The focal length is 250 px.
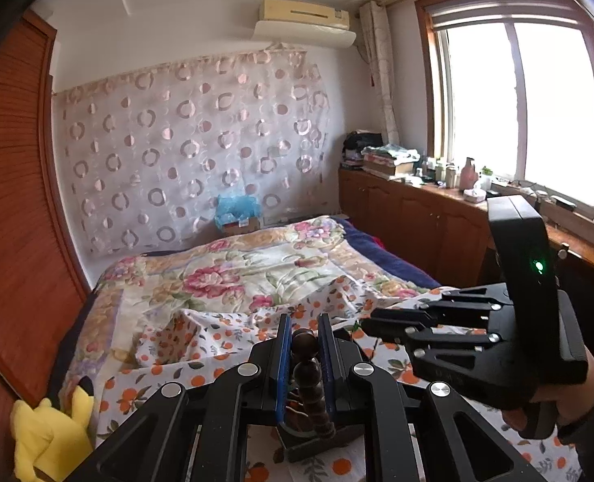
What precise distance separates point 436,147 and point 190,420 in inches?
84.09

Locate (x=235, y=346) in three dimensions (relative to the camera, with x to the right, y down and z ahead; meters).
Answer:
(-0.170, 0.281, 0.619)

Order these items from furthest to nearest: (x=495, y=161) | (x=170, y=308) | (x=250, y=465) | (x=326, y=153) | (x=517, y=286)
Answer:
(x=326, y=153), (x=495, y=161), (x=170, y=308), (x=250, y=465), (x=517, y=286)

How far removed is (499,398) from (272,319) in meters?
0.729

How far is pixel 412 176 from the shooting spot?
1672 millimetres

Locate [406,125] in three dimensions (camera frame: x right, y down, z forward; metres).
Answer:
(0.932, -1.017, 1.847)

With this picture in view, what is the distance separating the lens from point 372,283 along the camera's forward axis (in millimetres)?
960

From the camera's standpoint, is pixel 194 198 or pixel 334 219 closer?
pixel 334 219

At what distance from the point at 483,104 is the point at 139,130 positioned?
2.548 meters

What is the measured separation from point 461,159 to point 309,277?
5.162 feet

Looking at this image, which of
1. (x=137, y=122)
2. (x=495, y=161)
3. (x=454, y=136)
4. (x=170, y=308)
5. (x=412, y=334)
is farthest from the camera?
(x=454, y=136)

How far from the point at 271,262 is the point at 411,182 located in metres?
1.105

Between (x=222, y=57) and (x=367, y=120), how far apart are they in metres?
1.453

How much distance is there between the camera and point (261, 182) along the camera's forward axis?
206.7 centimetres

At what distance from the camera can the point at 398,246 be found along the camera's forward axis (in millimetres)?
1770

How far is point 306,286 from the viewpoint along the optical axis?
0.975m

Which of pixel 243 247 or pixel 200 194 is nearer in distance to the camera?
pixel 243 247

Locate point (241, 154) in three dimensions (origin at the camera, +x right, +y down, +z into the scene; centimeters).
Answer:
(-45.3, -70.7, 192.8)

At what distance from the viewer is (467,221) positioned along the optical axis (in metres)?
1.167

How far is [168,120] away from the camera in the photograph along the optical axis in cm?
157.3

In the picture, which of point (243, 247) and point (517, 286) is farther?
point (243, 247)

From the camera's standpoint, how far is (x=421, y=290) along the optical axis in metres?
0.872

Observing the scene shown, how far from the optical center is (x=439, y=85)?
1.472 m
